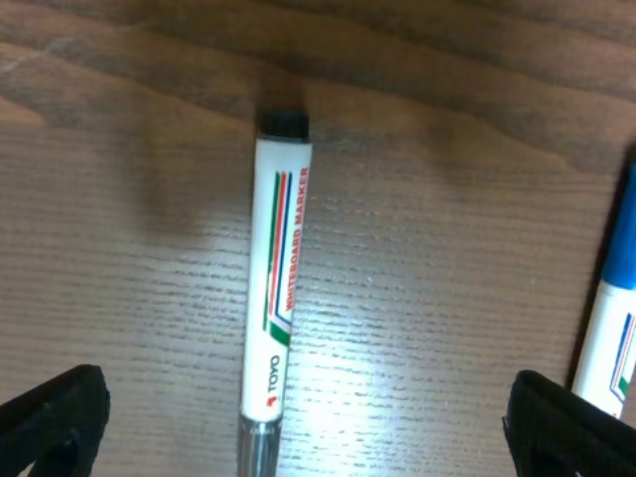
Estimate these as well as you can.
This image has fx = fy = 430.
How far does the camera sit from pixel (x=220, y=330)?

Seen from the camera, pixel (x=220, y=330) lies at a depth of 0.148 m.

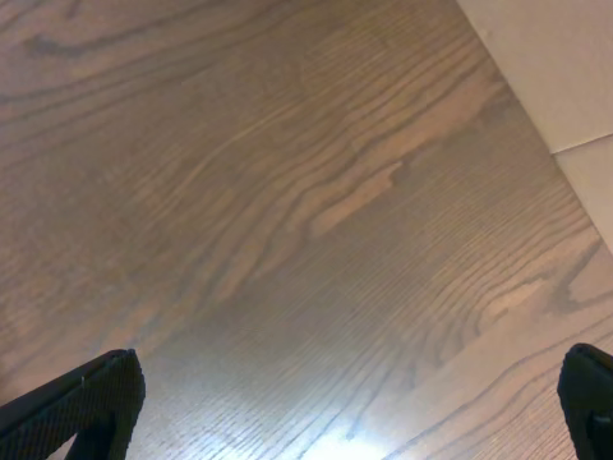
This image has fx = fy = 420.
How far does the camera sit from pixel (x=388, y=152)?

Seen from the camera, pixel (x=388, y=152) lies at a depth of 0.417 m.

